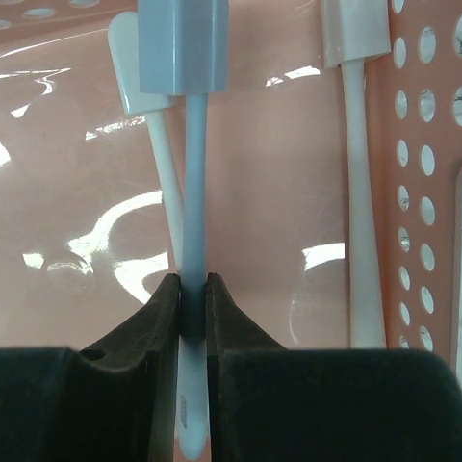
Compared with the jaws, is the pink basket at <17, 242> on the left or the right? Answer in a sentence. That's left.
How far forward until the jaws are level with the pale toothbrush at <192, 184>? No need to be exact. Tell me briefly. Roughly 6 mm ahead of the tips.
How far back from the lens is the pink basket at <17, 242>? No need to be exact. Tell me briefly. 162 mm.
